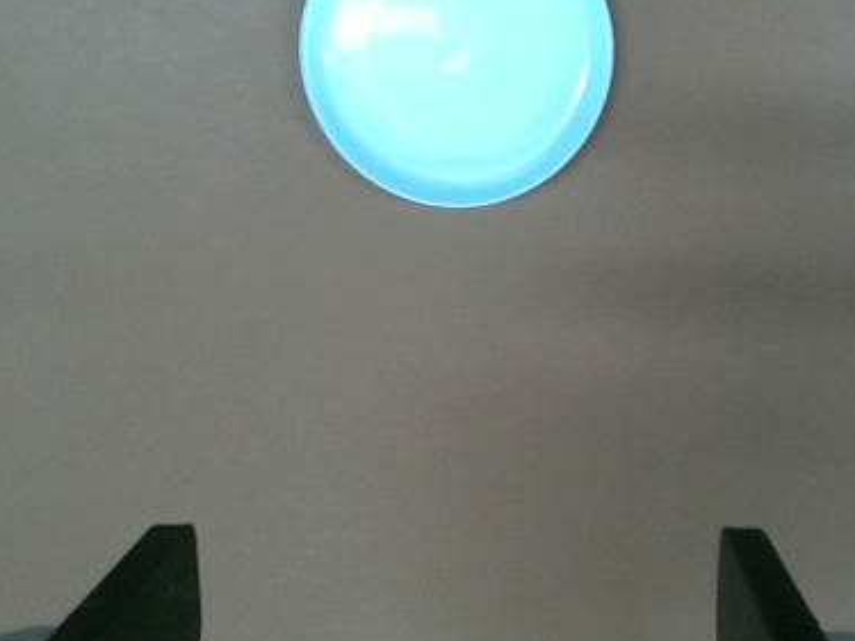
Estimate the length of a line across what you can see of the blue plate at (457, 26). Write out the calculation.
Real size ≈ 18.5 cm
Opposite edges: (302, 49), (612, 49)
Apparent size = 612 − 302 = 310 px
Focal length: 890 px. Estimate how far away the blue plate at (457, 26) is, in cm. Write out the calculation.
Depth = focal length × real size / apparent size = 890 × 18.5 / 310 = 53.1 cm
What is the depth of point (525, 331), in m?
0.58
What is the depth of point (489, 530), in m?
0.61
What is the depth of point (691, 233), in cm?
56.5
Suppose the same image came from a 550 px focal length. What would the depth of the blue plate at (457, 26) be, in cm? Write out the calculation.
Depth = focal length × real size / apparent size = 550 × 18.5 / 310 = 32.8 cm
